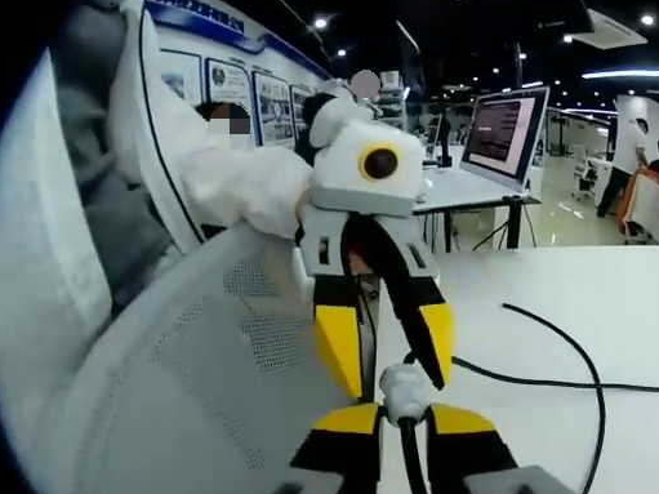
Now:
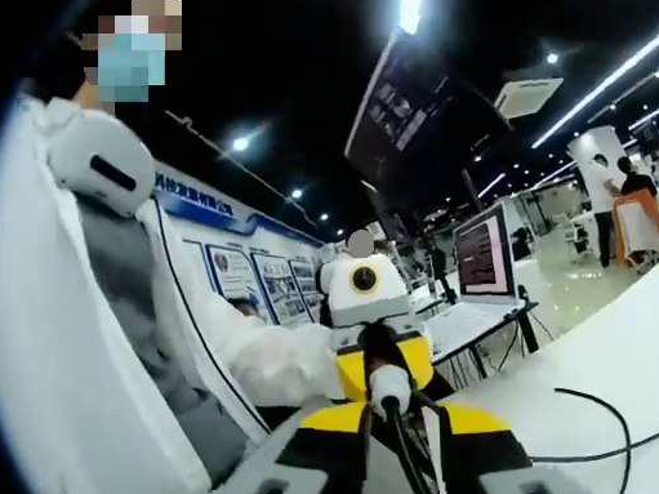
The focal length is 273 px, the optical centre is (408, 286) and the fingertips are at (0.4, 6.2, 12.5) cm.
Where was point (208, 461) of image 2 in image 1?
[109, 264]
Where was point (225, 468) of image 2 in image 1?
[125, 270]
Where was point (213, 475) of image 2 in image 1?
[111, 281]
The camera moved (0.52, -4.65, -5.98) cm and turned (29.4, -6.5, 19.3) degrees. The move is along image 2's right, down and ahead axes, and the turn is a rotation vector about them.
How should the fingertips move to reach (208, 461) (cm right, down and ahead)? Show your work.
In image 1: (109, 264)
Lens distortion: too large to triangulate
Estimated depth ~ 15.3 cm
Right of the camera ~ -17.7 cm
Down from the camera ~ 15.5 cm
Offset = (right, down, depth) - fingertips = (-17.7, 15.5, 15.3) - (0.4, 6.2, 12.5) = (-18.1, 9.3, 2.8) cm
Would closing now pinch that exact spot? no
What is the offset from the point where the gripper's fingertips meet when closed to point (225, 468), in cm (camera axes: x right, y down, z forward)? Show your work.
In image 1: (125, 270)
Lens distortion: too large to triangulate
Estimated depth ~ 16.5 cm
Right of the camera ~ -16.9 cm
Down from the camera ~ 16.9 cm
Offset = (right, down, depth) - fingertips = (-16.9, 16.9, 16.5) - (0.4, 6.2, 12.5) = (-17.3, 10.7, 4.0) cm
Would closing now pinch that exact spot? no
